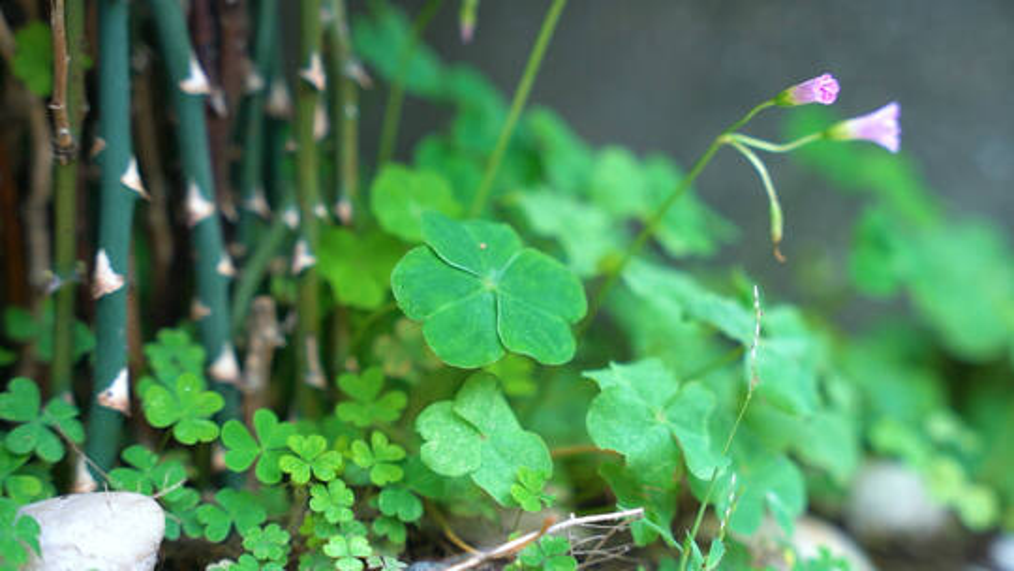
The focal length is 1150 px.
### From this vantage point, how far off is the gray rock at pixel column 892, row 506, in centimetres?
48.0

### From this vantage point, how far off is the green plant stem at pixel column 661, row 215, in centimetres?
35.5

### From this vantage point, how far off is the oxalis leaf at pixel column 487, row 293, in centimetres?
30.3

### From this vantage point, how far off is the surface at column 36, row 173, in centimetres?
34.9

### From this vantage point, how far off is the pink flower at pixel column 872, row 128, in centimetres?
29.3

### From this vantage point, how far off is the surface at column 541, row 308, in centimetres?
30.6

